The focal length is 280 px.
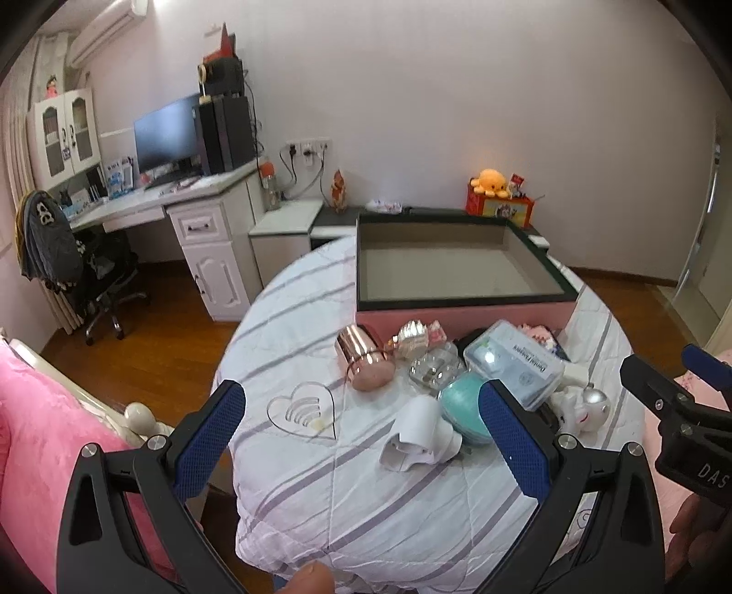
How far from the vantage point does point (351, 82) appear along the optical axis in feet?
3.62

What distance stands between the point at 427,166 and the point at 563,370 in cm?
142.7

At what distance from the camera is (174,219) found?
1.03 m

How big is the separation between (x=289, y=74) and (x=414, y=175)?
88.8cm

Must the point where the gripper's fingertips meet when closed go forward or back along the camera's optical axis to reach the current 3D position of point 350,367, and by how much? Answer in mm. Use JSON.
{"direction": "forward", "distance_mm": 129}

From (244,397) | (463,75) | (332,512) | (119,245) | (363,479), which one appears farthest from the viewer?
(119,245)

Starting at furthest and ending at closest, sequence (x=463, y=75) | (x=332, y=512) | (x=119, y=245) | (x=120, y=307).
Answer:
(x=120, y=307)
(x=119, y=245)
(x=463, y=75)
(x=332, y=512)

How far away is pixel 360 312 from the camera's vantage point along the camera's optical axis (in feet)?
0.96

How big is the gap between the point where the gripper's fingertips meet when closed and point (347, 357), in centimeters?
14.0

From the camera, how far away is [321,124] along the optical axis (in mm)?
1260

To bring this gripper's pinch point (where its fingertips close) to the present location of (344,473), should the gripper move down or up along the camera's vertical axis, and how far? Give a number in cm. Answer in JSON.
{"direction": "down", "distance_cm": 10.8}

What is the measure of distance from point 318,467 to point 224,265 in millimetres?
1186

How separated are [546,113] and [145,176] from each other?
8.289 feet

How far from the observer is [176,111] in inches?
40.79

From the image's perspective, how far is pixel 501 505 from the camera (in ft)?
0.53

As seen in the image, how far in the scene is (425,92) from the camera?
111.2cm

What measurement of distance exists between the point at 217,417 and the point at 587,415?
278mm

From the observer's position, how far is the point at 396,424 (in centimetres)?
20.8

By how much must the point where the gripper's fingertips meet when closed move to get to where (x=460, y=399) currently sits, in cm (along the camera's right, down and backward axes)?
(8.8, 5.1, -9.2)

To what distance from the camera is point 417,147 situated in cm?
131.2

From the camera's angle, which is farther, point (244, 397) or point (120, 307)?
point (120, 307)

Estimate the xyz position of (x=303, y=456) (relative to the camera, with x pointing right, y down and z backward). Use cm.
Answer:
(-4.8, 13.4, -21.3)

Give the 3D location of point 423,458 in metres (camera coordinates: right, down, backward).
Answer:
(0.054, 0.132, -0.205)

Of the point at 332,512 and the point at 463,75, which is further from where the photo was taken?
the point at 463,75

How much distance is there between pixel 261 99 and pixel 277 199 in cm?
59.6

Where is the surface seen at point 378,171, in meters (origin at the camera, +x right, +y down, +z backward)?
(0.103, -0.700, -1.412)
